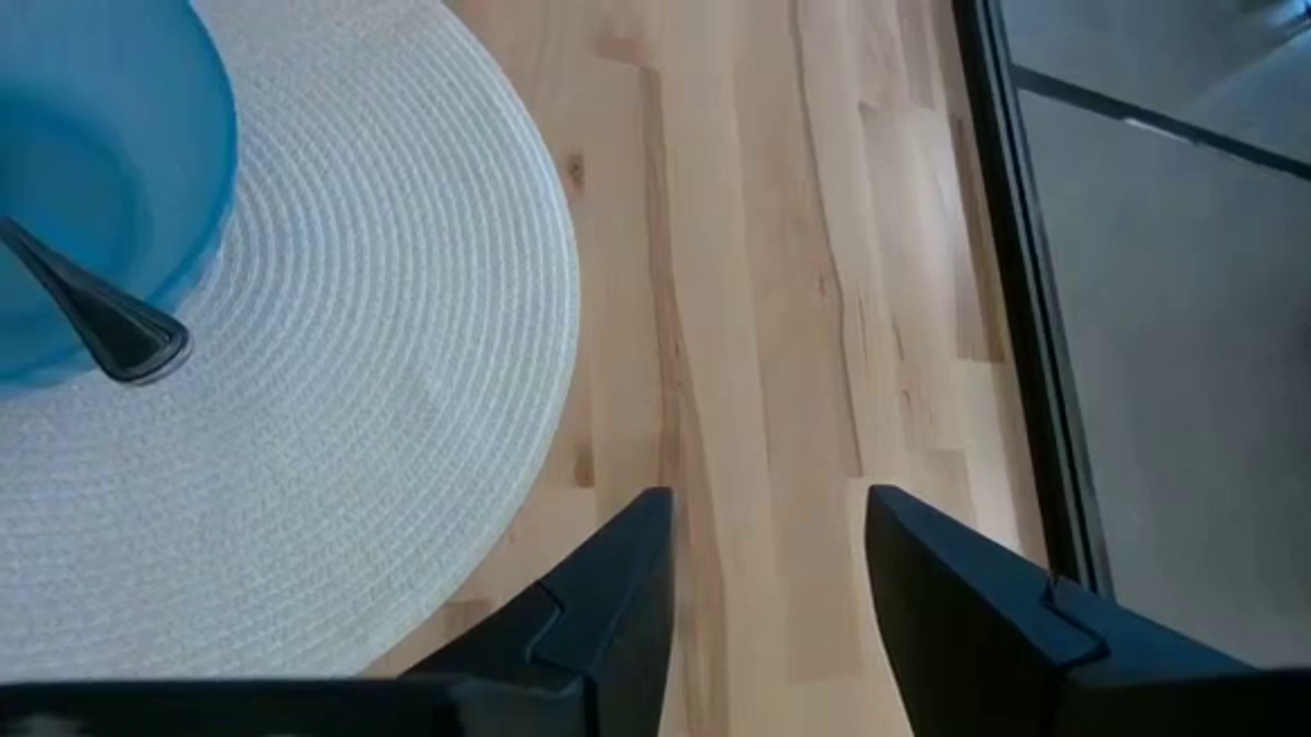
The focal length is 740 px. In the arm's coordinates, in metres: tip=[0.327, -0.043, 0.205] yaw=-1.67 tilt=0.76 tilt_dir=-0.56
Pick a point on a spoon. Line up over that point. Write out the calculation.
Spoon: pixel (131, 336)
Going straight down, the gripper lands at: (536, 593)
Offset right in the picture ≈ -0.126 m
Offset up in the picture ≈ 0.059 m
Picture right, in the arm's axes = (cos(yaw), sin(yaw)) = (cos(-1.67), sin(-1.67)) = (-0.099, -0.995)
Picture up, in the arm's axes = (-sin(yaw), cos(yaw)) = (0.995, -0.099)
Move = offset right · picture right + offset up · picture up = -0.126 · (-0.099, -0.995) + 0.059 · (0.995, -0.099) = (0.071, 0.120) m
Goal = tip + move = (0.327, -0.043) + (0.071, 0.120) = (0.398, 0.077) m
Distance to move = √(0.071² + 0.120²) = 0.139 m
Lined up before the move (within 0.02 m)? 0.139 ≥ 0.02, so no
